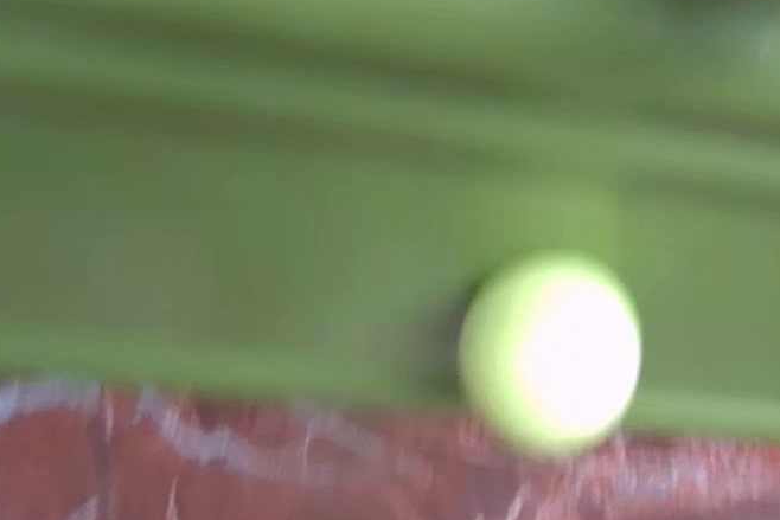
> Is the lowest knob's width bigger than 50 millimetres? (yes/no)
no
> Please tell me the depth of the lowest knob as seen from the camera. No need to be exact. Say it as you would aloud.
ninety-three millimetres
